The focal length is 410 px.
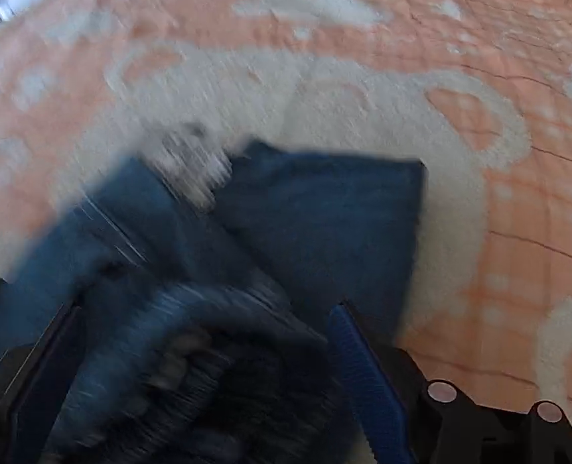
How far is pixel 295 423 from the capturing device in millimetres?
136

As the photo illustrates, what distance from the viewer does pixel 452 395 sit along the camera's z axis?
78mm

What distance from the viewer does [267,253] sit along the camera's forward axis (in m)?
0.191

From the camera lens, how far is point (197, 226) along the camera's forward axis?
17.8 centimetres

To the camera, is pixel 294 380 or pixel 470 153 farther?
pixel 470 153

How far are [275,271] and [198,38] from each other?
295 mm

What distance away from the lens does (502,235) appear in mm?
203

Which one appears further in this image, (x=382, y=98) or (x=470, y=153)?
(x=382, y=98)

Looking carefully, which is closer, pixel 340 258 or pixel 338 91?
pixel 340 258

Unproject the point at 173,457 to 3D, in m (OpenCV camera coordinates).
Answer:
(-0.035, 0.079, 0.122)

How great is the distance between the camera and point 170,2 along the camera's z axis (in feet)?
1.475

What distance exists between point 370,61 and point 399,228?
18.7cm

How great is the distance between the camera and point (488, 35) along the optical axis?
0.318 meters

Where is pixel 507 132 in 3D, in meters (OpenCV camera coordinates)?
(0.156, -0.064, 0.248)

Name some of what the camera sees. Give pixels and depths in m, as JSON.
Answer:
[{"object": "gathered elastic waistband", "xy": [205, 382], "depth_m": 0.126}]

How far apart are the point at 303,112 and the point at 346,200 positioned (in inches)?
4.45

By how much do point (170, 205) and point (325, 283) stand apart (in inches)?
3.08

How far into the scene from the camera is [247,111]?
0.291 metres
